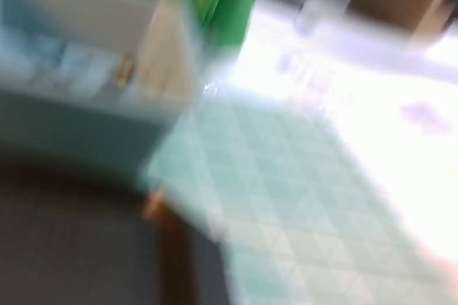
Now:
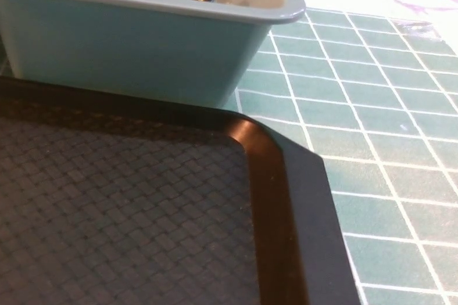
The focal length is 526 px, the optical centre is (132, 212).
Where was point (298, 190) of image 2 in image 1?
[196, 266]
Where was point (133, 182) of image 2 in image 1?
[43, 249]
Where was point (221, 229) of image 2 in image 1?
[125, 300]
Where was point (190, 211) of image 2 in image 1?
[96, 281]
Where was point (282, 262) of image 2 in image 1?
out of view
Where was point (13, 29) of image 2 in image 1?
out of view
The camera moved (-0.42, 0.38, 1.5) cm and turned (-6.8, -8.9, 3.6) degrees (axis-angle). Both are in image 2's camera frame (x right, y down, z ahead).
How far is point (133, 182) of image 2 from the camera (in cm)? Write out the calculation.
Same point in image 1: (43, 249)
Lens distortion: small
With the camera's turn undone = (43, 249) rotated by (6.8, 8.9, -3.6) degrees = (126, 189)
Shift in x = 126 - 133 = -7 px, too small to triangulate
Depth by eye ≈ 33.0 cm
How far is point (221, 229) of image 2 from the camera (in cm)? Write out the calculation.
Same point in image 1: (125, 300)
Lens distortion: small
With the camera's turn undone = (125, 300) rotated by (6.8, 8.9, -3.6) degrees = (210, 235)
Shift in x = 210 - 221 = -11 px
Pixels from centre = 210 - 132 = 78 px
Depth = (focal length * move right - pixels from centre * move ahead) / shift = (526 * (-0.42) - 78 * 1.5) / (-11) = (-220.92 - 117) / (-11) = -337.92 / (-11) = 30.7 cm
